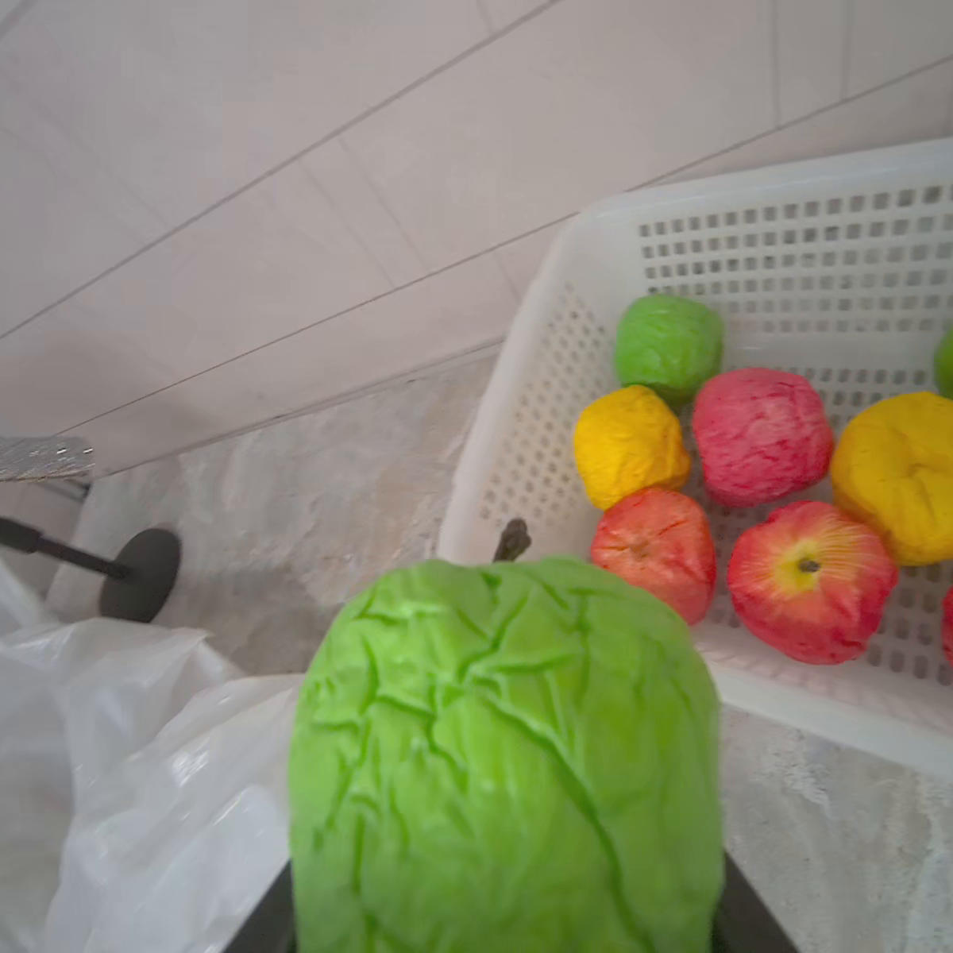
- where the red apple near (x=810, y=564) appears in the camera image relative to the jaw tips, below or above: above
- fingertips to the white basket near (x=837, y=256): right: 7.4 in, up: 2.5 in and forward: 10.9 in
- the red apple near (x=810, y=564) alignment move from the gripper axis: right: 5.4 in and down: 2.0 in
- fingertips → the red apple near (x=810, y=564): 8.1 in
